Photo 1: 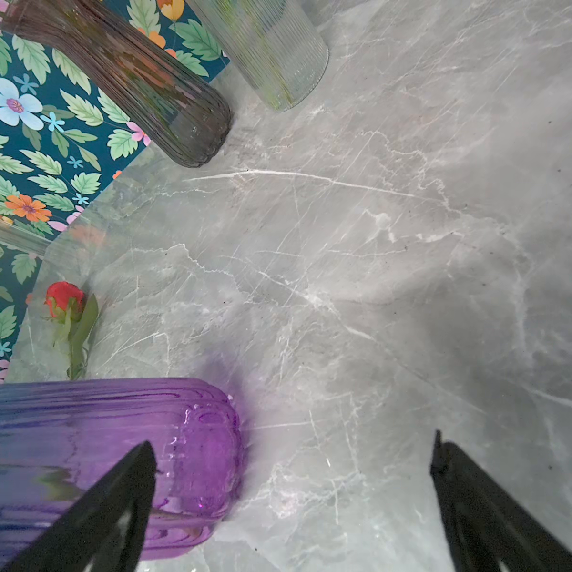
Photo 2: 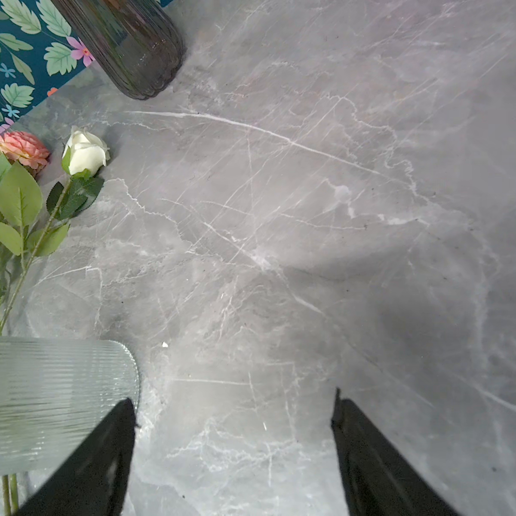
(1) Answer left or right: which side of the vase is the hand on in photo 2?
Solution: right
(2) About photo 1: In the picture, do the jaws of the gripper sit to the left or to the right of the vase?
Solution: right
